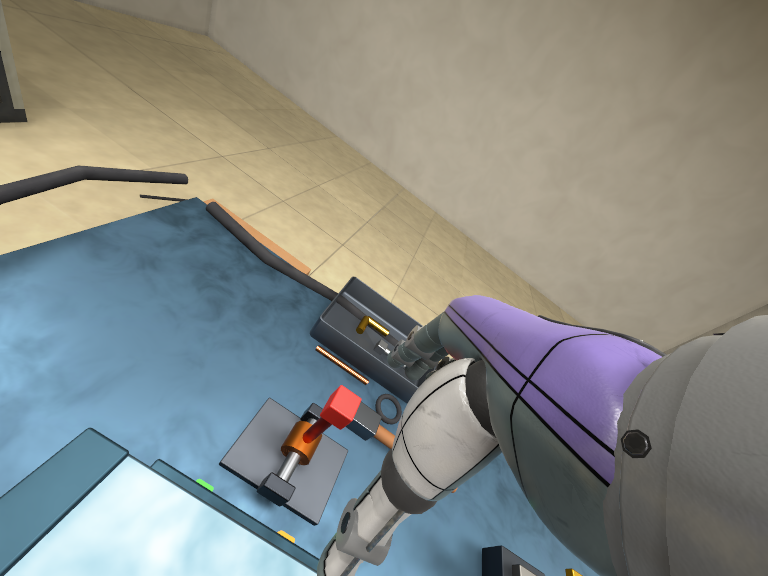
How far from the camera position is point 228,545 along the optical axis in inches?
7.19

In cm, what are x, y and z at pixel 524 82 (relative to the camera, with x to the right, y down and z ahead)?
(158.1, -231.3, 319.6)

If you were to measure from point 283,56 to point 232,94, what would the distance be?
117.4cm

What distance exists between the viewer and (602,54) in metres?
2.909

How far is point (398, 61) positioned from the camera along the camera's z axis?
343.8cm

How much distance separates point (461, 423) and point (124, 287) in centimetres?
55.7

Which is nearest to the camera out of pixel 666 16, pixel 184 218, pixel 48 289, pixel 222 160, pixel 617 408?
pixel 617 408

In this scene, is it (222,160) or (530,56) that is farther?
(530,56)

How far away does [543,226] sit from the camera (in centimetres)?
389.3

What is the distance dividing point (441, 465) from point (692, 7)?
4.579 meters

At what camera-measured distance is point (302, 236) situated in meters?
2.186

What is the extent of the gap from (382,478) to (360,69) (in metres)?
4.509

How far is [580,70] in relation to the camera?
3015 mm

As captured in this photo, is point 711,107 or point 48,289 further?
point 711,107

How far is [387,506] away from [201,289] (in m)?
0.524

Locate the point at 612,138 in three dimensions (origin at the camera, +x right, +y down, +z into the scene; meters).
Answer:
(2.589, -1.694, 3.217)

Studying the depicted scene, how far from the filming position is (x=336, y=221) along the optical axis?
2587 mm

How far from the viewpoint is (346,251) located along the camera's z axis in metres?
2.366

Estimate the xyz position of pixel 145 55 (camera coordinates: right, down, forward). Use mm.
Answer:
(-2266, -2209, 2698)

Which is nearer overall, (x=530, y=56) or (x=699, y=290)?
(x=530, y=56)

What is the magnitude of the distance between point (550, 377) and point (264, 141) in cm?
338.6

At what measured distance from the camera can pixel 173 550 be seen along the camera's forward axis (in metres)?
0.169

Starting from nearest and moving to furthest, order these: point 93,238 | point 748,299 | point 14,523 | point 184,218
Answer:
point 14,523 < point 93,238 < point 184,218 < point 748,299
